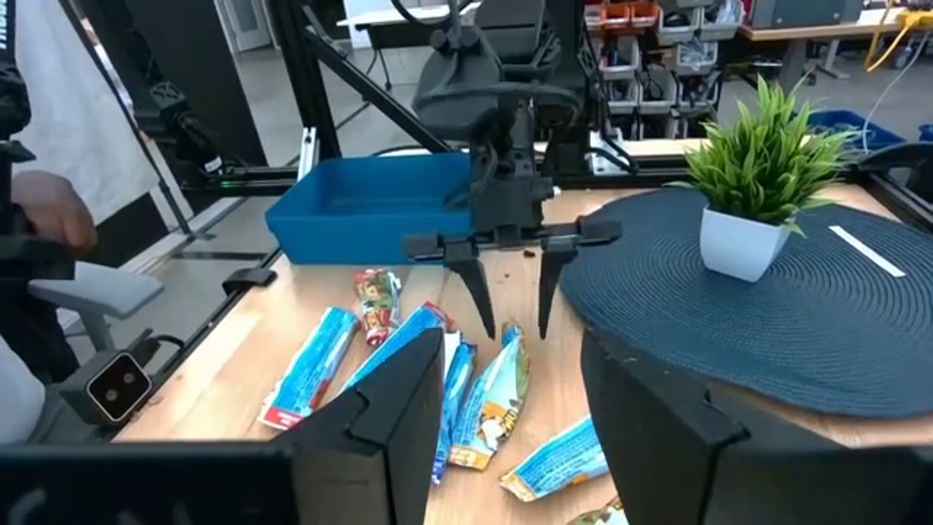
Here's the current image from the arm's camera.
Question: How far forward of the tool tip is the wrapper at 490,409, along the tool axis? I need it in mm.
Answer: Roughly 195 millimetres ahead of the tips.

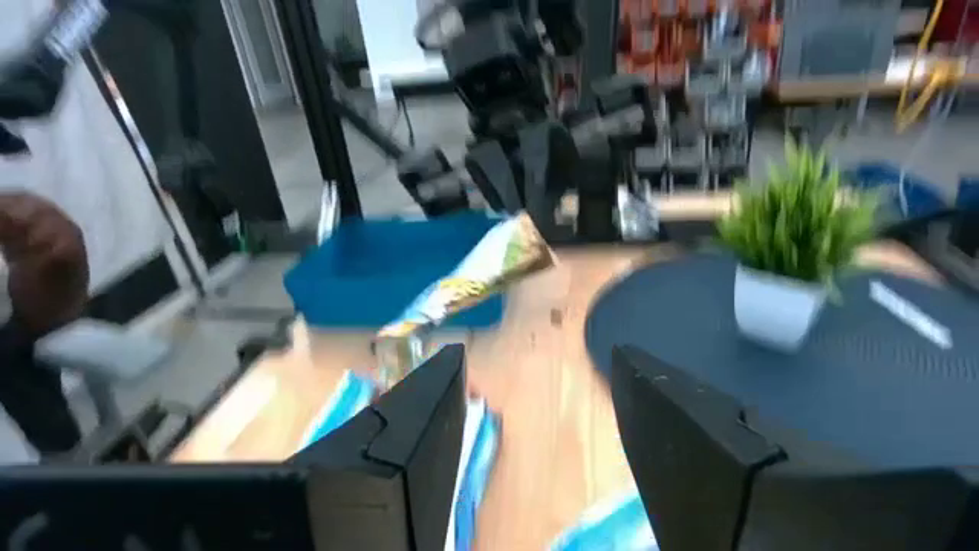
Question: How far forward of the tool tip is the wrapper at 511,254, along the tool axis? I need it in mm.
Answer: Roughly 163 millimetres ahead of the tips.

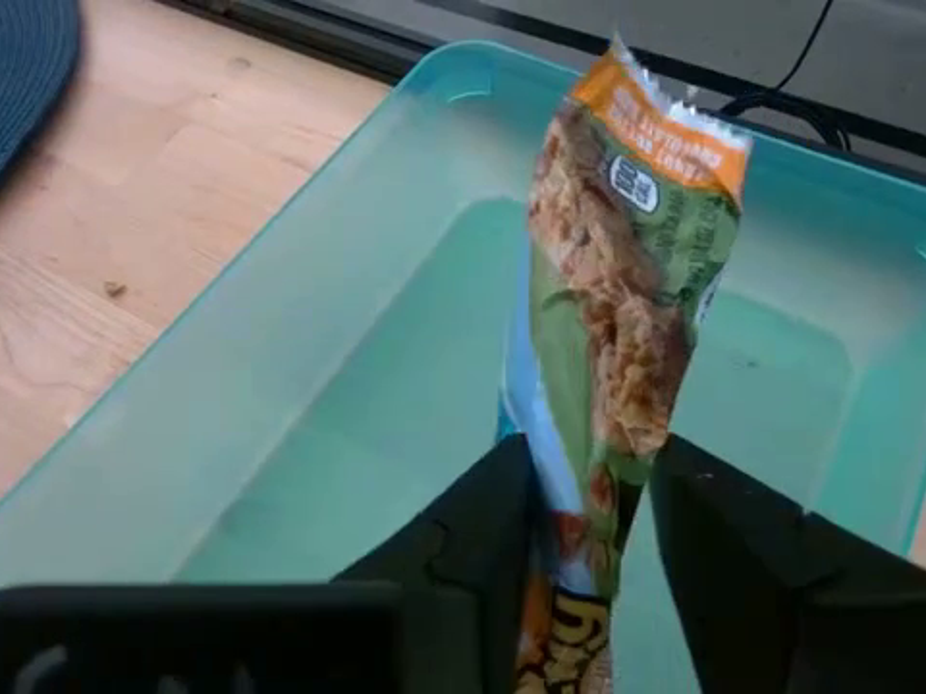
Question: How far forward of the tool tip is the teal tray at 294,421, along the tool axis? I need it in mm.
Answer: Roughly 105 millimetres ahead of the tips.

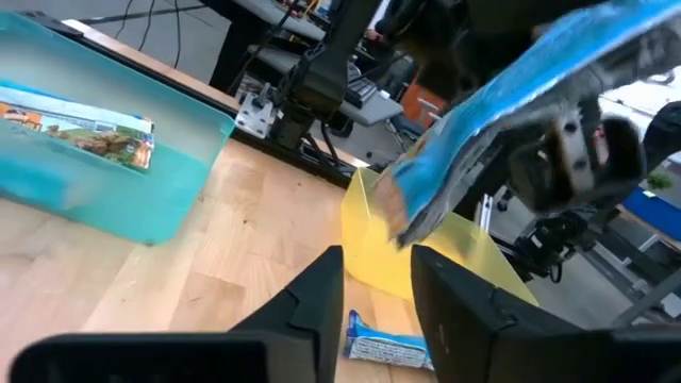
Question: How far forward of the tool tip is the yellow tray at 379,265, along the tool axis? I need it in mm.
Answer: Roughly 238 millimetres ahead of the tips.

